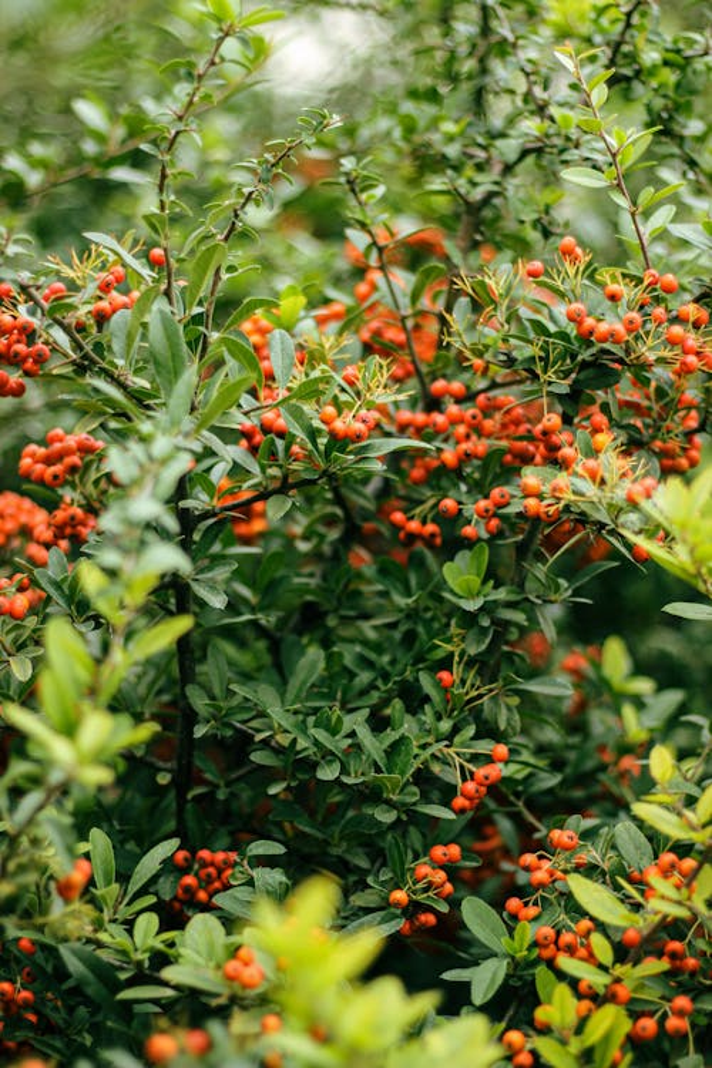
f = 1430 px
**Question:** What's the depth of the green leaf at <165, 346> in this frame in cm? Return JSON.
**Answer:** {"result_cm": 50.0}

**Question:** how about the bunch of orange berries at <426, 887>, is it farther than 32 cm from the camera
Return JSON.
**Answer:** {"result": true}

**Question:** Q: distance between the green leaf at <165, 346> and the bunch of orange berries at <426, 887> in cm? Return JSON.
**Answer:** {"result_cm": 23.4}

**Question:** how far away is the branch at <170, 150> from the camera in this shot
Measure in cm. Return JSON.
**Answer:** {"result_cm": 56.0}

